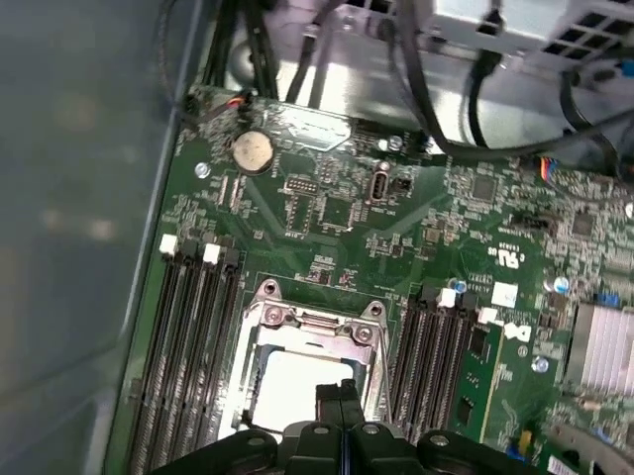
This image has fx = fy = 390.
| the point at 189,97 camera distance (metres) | 0.193 |
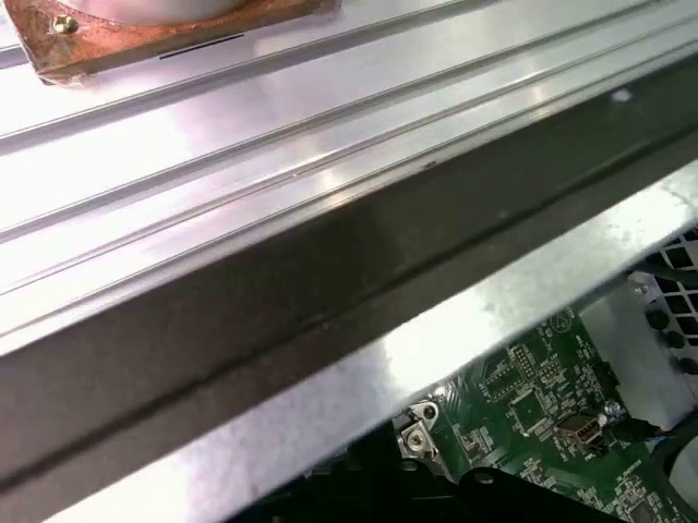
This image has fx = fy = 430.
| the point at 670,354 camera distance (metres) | 0.248 |
